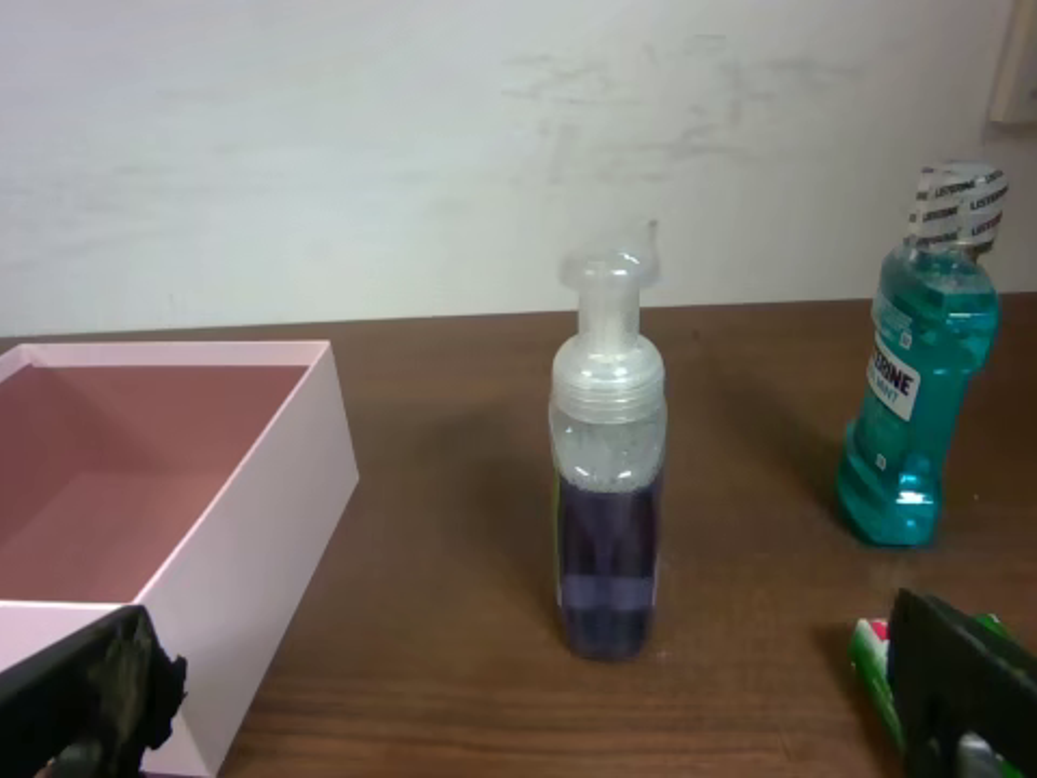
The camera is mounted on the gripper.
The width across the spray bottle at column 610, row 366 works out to 4.1 centimeters.
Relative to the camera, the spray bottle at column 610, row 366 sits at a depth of 24.4 centimeters.
